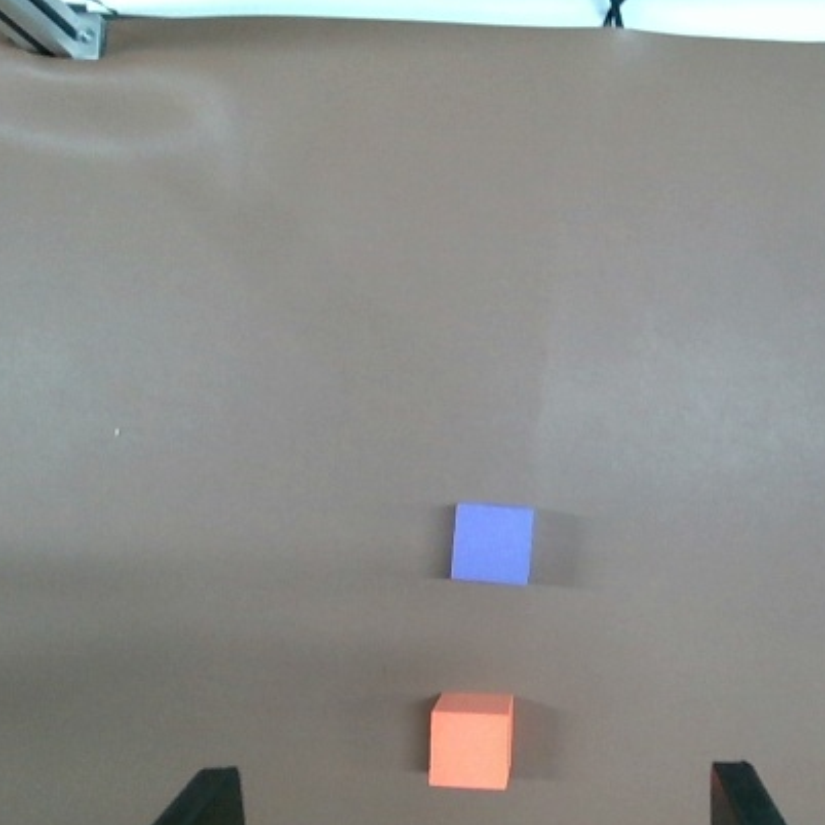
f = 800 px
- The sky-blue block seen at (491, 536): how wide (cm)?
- It's about 6.1 cm across.
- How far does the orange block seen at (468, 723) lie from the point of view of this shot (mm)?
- 630 mm, roughly.
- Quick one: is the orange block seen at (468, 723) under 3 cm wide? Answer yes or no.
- no
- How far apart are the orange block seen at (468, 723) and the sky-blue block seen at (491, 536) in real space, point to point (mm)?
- 150 mm
